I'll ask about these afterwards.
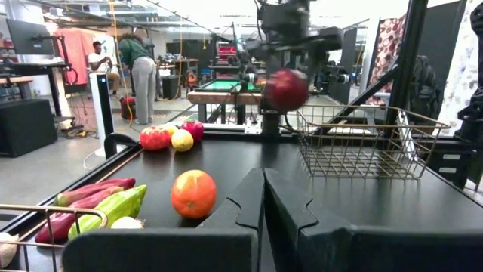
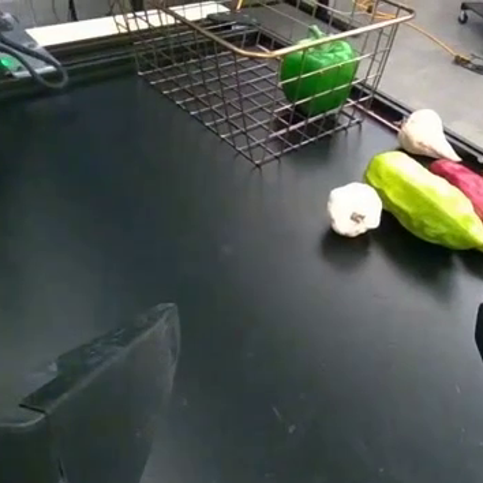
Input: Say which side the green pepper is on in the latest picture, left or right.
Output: right
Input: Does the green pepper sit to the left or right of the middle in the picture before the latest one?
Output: left
